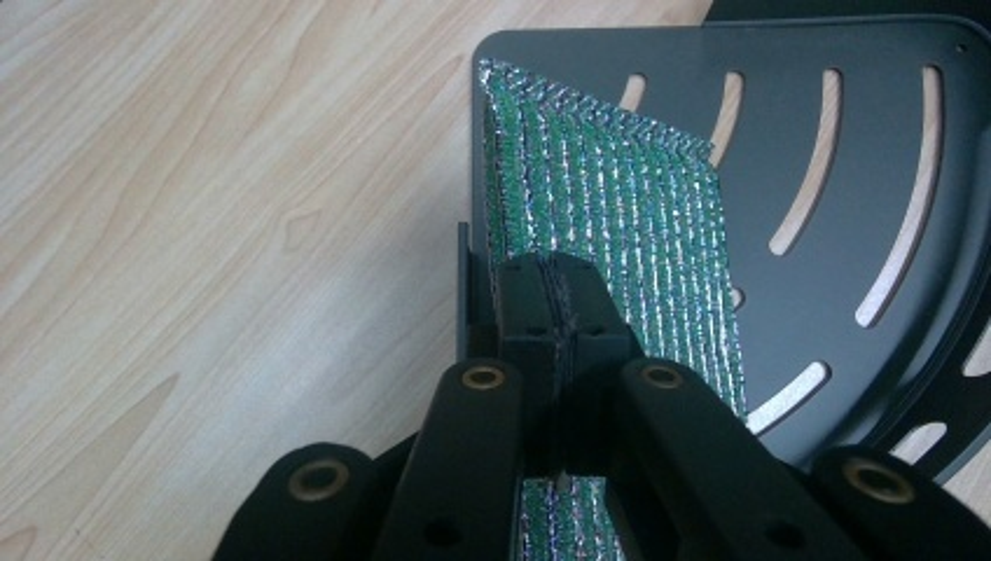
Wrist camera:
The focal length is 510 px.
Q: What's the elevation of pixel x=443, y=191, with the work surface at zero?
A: 0 mm
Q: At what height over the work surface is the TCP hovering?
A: 82 mm
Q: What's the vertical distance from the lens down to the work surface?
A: 195 mm
